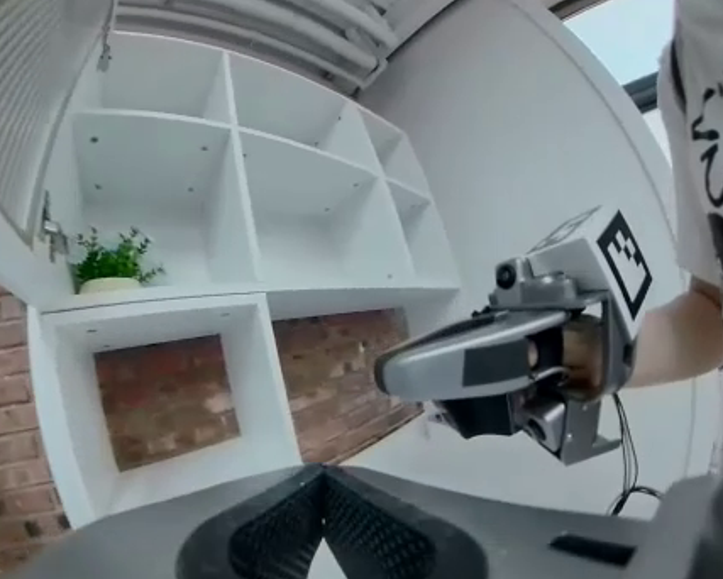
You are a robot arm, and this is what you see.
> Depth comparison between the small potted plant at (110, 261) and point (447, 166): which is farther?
point (447, 166)
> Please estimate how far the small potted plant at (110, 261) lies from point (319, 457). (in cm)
about 69.2 cm
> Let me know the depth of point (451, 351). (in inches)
about 4.9 in
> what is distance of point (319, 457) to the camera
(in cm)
about 61.9 cm
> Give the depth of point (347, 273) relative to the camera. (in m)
about 0.782 m
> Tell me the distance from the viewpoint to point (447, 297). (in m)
about 0.883 m
